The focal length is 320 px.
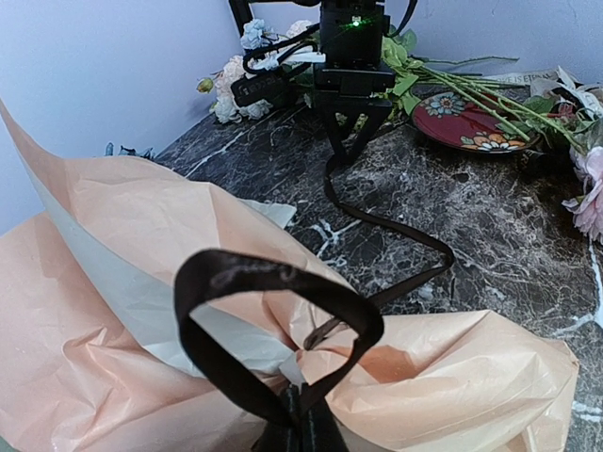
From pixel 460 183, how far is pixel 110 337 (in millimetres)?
300

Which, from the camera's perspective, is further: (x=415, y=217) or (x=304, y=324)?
(x=415, y=217)

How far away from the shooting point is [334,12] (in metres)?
0.224

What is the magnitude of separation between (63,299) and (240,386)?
0.147 metres

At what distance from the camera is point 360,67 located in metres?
0.243

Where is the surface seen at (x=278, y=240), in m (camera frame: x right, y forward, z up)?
(-0.009, 0.192, -0.008)

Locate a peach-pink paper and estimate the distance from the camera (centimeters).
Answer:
(462, 377), 9.8 centimeters

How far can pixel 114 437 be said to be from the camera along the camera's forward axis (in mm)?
121

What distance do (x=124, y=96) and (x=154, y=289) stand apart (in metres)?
0.479

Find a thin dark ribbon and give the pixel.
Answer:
[273, 283]

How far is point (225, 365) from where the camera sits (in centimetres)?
6.8

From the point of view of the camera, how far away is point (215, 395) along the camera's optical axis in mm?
131

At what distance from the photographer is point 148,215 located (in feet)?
0.662

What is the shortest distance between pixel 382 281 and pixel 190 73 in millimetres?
556

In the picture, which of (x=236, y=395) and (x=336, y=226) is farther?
(x=336, y=226)

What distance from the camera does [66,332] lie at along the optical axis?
0.141 metres

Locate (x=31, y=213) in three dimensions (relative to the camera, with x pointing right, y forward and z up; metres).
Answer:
(-0.385, 0.367, 0.021)

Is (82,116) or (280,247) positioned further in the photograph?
(82,116)

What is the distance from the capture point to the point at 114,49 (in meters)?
0.423
